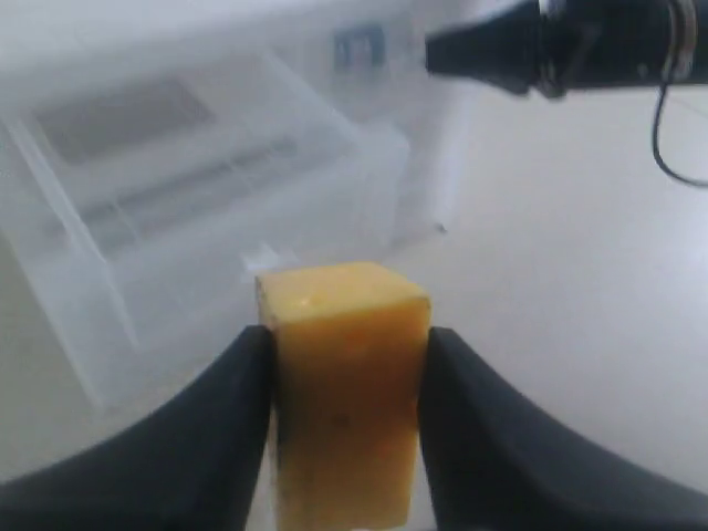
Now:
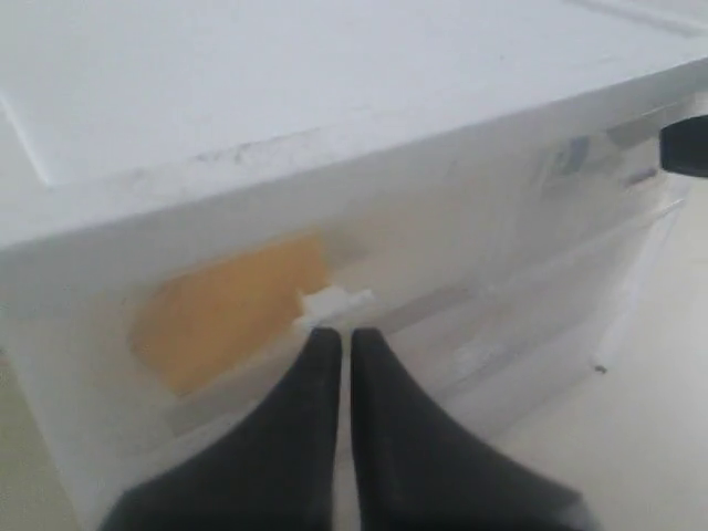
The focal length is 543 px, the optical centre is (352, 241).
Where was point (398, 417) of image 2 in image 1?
on the gripper
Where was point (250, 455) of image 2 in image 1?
on the gripper
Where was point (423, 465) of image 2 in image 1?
on the gripper
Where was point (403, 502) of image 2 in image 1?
on the gripper
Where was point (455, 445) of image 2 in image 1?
on the gripper
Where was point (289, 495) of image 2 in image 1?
on the gripper
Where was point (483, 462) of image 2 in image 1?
on the gripper
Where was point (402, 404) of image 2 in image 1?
on the gripper
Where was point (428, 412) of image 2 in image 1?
on the gripper
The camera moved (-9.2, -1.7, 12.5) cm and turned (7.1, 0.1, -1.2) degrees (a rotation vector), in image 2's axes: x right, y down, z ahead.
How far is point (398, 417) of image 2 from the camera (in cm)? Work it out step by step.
Match in image 1: it moves with the camera, so can't triangulate
Depth by eye ≈ 8.0 cm
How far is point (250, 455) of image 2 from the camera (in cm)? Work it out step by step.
Match in image 1: it moves with the camera, so can't triangulate
Depth by eye ≈ 6.6 cm
